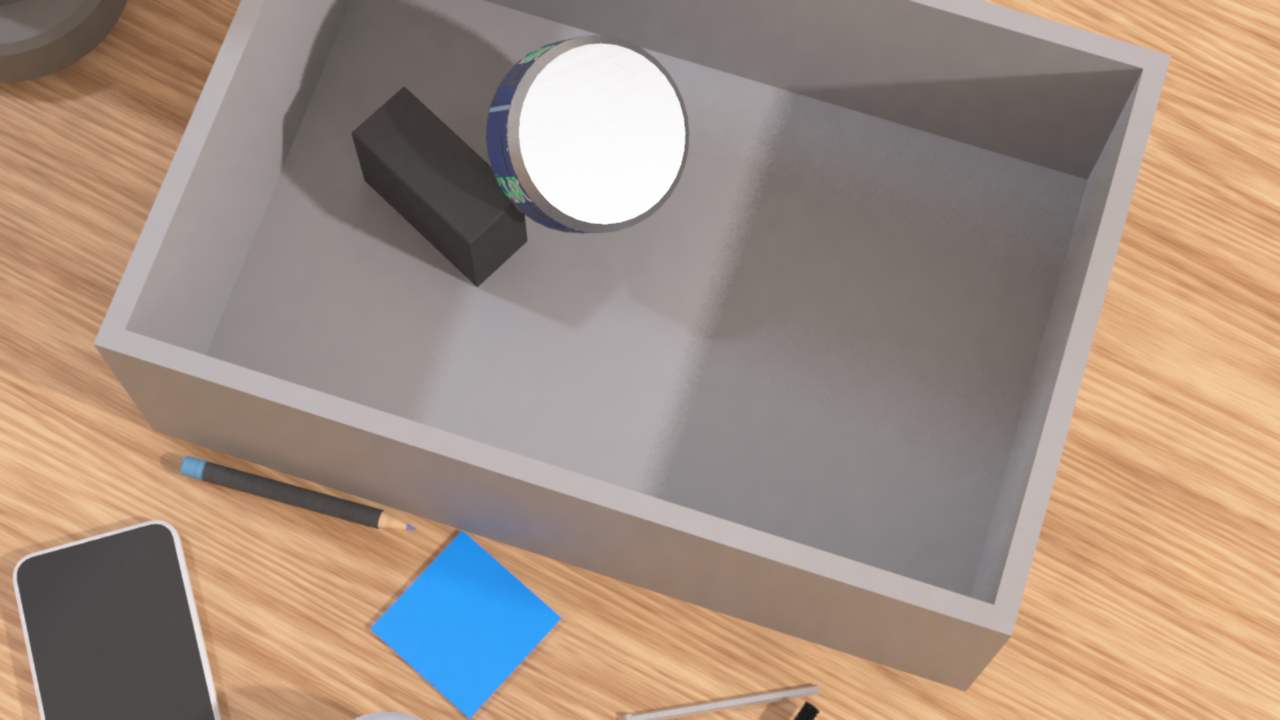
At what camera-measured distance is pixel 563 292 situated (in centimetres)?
101.3

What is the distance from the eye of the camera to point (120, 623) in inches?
37.65

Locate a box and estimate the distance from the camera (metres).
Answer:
(439, 186), 0.970 metres

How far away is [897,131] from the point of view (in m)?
1.040

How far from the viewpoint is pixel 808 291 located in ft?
3.327

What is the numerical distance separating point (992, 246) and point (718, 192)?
130 mm

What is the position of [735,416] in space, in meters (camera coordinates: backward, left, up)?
(-0.994, -0.043, -0.026)

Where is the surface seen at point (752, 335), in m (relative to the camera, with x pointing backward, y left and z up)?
(-1.007, -0.052, 0.011)

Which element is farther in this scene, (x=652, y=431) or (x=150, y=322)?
(x=652, y=431)

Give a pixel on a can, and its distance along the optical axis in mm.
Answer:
(588, 135), 943 mm

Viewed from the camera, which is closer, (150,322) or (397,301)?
(150,322)

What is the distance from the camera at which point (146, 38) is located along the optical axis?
3.466 ft

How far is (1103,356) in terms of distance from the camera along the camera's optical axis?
1.008 meters

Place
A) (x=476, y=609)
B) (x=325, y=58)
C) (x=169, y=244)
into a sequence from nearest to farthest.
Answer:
1. (x=169, y=244)
2. (x=476, y=609)
3. (x=325, y=58)

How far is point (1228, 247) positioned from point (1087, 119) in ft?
0.342

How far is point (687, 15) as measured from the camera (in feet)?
3.308

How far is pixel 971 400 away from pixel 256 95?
1.137 feet

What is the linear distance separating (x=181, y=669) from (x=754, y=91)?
37.6cm

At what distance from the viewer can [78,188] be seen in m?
1.031
